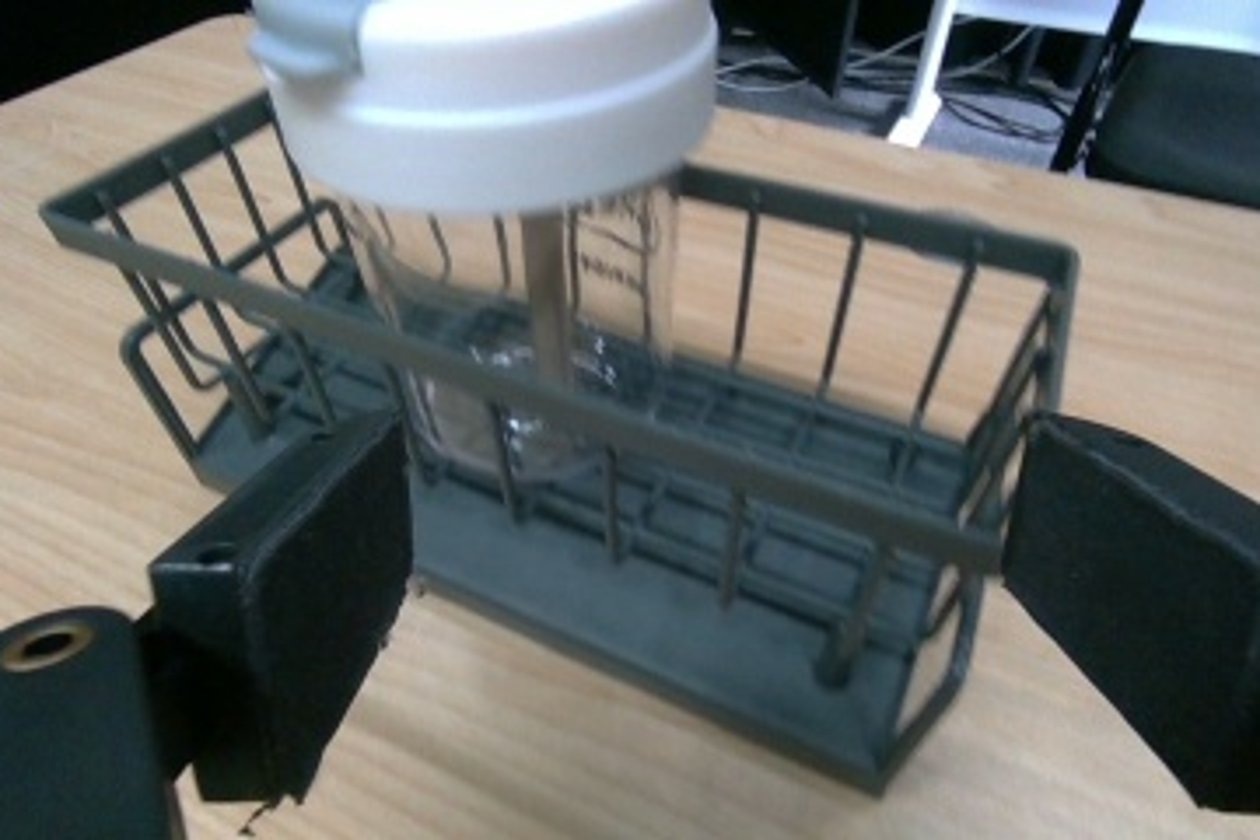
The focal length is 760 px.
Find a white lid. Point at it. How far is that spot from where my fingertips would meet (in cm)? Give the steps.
Where the fingertips would meet: pixel (691, 478), depth ≈ 11.2 cm
White lid: pixel (495, 106), depth ≈ 11.1 cm
Ahead = object depth - fingertip depth = 11.1 - 11.2 = -0.1 cm
Right of the fingertips ≈ -2.9 cm
Down from the fingertips ≈ -5.5 cm
Straight-line distance = sqrt(ahead^2 + right^2 + down^2) = sqrt((-0.1)^2 + (-2.9)^2 + (-5.5)^2) = 6.2 cm
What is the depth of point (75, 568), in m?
0.232
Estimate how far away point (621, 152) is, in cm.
12.3
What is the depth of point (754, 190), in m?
0.195
